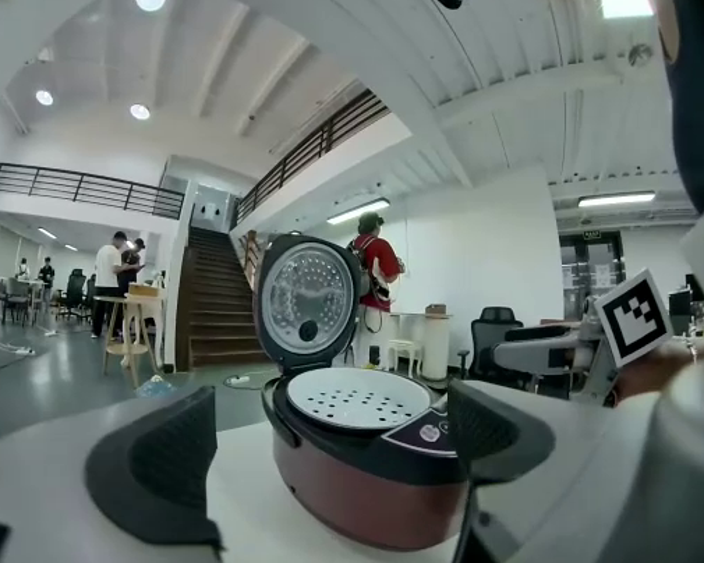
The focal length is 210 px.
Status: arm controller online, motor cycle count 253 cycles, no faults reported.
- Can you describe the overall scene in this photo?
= A rice cooker with its lid raised sits on a white table between the dark jaws of a gripper. Behind it is a spacious white indoor area with a staircase, railed upper level, office chairs and several people. One person in a red top stands near the middle of the background.
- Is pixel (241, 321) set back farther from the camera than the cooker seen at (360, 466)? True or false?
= true
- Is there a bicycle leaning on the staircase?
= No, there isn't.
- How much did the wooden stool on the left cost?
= The photo can't show its price.
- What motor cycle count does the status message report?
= The status message reports 253 cycles.
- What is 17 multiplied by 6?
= 17 multiplied by 6 is 102.
